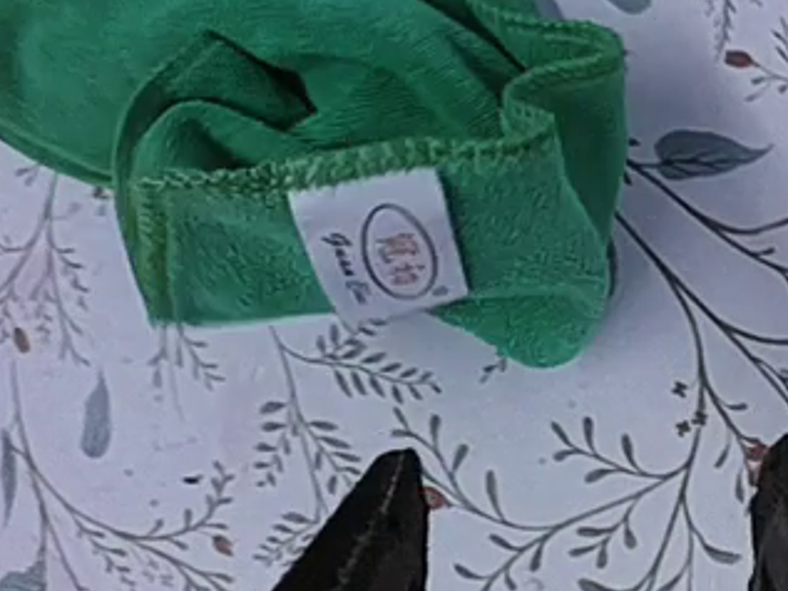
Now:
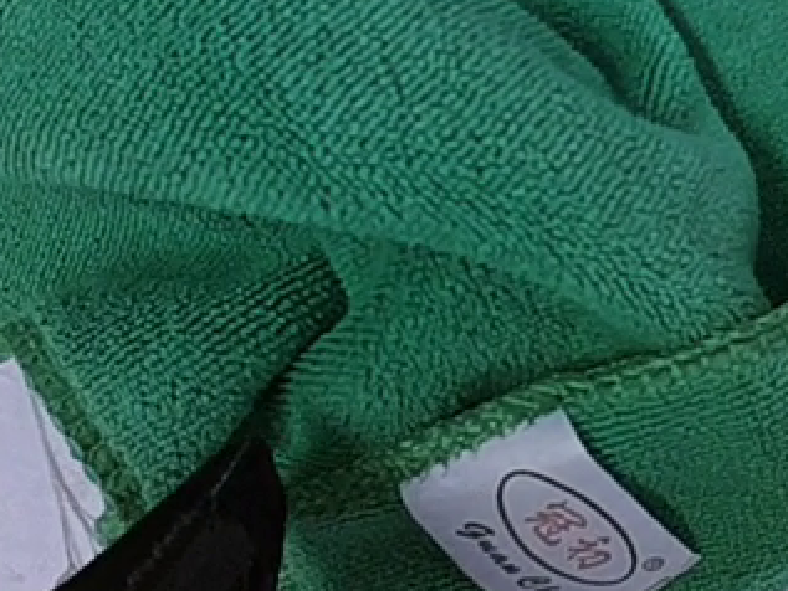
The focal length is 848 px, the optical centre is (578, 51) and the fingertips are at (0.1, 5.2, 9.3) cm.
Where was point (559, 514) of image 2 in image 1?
[402, 242]
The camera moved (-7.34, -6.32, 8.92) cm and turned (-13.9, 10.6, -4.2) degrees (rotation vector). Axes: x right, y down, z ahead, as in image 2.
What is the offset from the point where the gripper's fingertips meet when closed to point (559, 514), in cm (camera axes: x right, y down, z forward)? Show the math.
In image 1: (402, 242)
Lens distortion: too large to triangulate
Depth by eye ~ 9.6 cm
Right of the camera ~ -0.2 cm
Down from the camera ~ 5.8 cm
Offset = (right, down, depth) - fingertips = (-0.2, 5.8, 9.6) - (0.1, 5.2, 9.3) = (-0.3, 0.6, 0.3) cm
Between the fingers? yes
